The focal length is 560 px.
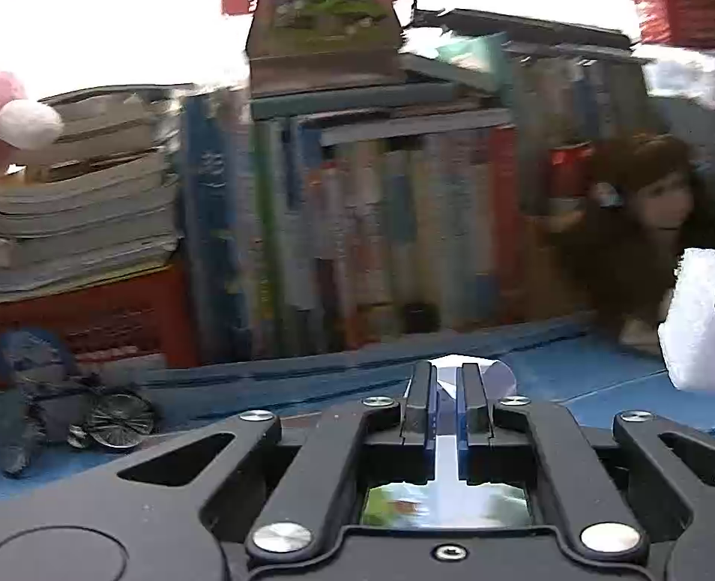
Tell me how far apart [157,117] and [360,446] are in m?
0.501

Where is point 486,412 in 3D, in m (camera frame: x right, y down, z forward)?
(0.025, 0.025, 0.108)

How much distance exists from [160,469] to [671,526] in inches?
3.04

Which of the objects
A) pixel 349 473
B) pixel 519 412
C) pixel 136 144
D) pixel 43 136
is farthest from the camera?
pixel 136 144

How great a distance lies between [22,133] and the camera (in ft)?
1.472

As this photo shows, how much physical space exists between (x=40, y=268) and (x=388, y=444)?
1.643 feet

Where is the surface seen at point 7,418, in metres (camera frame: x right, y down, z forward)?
(-0.379, 0.142, 0.503)

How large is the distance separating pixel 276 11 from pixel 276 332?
34.8cm

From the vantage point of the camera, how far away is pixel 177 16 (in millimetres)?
652

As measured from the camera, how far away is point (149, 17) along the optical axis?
0.650 meters

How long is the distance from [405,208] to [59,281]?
37.3cm

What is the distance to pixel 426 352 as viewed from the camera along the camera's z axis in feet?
1.961

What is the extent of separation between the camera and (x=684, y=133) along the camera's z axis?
607mm

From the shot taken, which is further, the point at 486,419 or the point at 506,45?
the point at 506,45

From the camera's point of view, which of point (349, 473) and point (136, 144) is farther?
point (136, 144)

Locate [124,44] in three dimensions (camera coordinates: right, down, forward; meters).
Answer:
(-0.326, -0.317, 0.659)

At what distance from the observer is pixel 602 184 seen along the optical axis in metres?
0.534

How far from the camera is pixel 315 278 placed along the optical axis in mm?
603

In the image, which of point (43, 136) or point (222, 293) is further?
point (222, 293)

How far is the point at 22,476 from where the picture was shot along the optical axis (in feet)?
1.420

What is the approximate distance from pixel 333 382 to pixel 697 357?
396 millimetres

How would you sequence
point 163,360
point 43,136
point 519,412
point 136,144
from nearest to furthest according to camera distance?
point 519,412
point 43,136
point 136,144
point 163,360

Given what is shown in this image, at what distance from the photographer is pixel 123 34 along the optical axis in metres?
0.654
